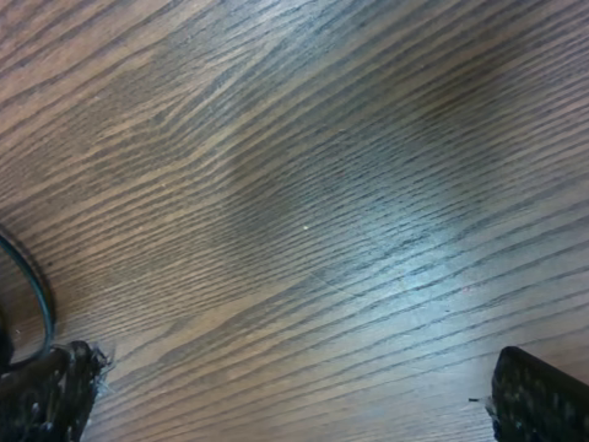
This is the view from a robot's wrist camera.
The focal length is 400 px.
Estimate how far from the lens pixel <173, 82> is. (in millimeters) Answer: About 151 millimeters
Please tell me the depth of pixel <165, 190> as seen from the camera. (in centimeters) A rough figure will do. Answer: About 17 centimeters
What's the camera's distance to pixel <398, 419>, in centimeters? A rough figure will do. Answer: About 22 centimeters
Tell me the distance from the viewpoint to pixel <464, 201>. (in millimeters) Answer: About 152 millimeters
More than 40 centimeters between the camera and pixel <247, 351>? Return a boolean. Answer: False
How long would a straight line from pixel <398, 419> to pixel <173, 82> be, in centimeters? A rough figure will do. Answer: About 20 centimeters
